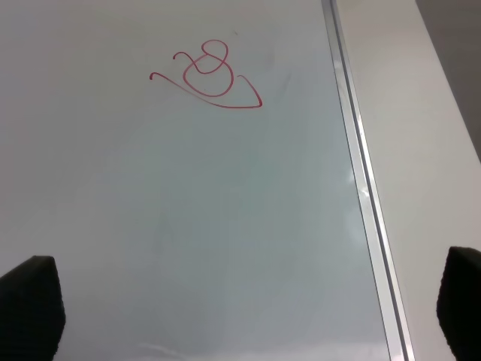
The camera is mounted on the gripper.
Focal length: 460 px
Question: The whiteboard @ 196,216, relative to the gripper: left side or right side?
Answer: left

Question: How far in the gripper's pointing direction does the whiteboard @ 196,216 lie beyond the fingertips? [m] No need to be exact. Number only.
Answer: 0.31

